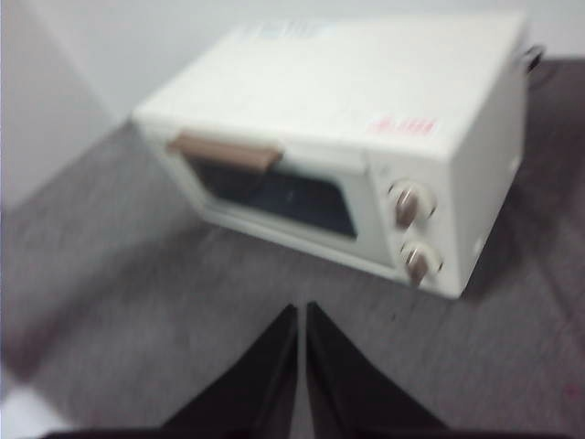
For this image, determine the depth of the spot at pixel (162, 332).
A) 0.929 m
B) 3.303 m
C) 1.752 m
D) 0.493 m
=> D
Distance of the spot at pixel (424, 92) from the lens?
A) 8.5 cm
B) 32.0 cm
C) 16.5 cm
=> B
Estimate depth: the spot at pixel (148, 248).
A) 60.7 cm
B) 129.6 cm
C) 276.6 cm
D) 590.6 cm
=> A
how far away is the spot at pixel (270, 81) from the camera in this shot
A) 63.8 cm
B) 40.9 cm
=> B
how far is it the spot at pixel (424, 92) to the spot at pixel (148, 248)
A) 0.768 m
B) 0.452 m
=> B
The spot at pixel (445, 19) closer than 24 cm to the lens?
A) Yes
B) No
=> B
